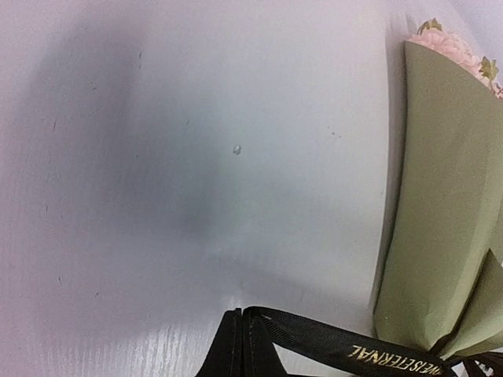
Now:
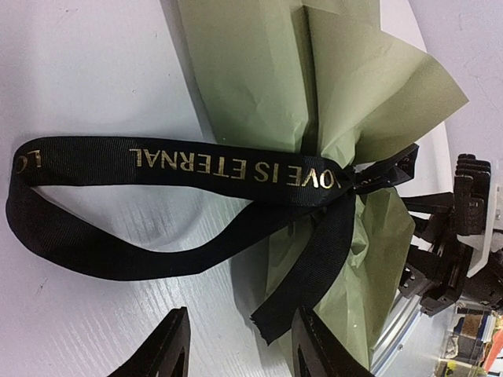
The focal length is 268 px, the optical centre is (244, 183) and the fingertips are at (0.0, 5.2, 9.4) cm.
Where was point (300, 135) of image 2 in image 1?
[438, 339]
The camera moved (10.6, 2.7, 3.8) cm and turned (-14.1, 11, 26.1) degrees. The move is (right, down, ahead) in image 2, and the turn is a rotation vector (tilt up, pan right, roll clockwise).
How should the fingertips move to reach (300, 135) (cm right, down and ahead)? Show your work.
In image 1: (438, 339)
Lens distortion: too large to triangulate
Depth by eye ≈ 12.4 cm
Right of the camera = (x - centre x) · depth / focal length = (300 - 244) · 12.4 / 268 = 2.6 cm
Down from the camera = (y - centre y) · depth / focal length = (135 - 183) · 12.4 / 268 = -2.2 cm
Offset = (right, down, depth) - fingertips = (2.6, -2.2, 12.4) - (0.0, 5.2, 9.4) = (2.6, -7.4, 3.0) cm
Between the fingers? no
